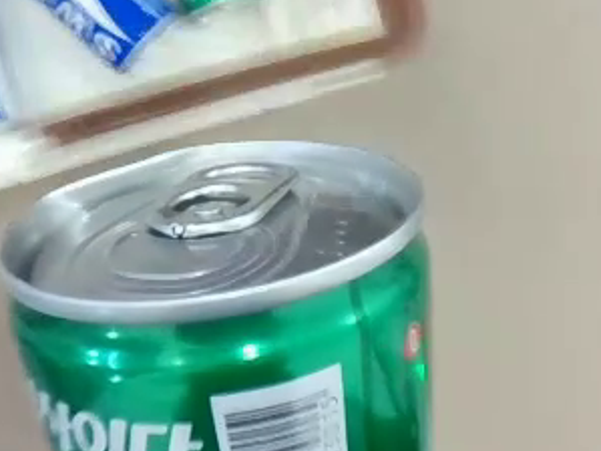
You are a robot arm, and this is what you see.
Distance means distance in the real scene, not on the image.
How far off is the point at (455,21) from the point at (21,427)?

Around 0.402 m

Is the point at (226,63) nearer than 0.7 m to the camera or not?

Yes

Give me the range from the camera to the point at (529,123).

Around 0.505 m

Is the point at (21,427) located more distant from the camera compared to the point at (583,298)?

No

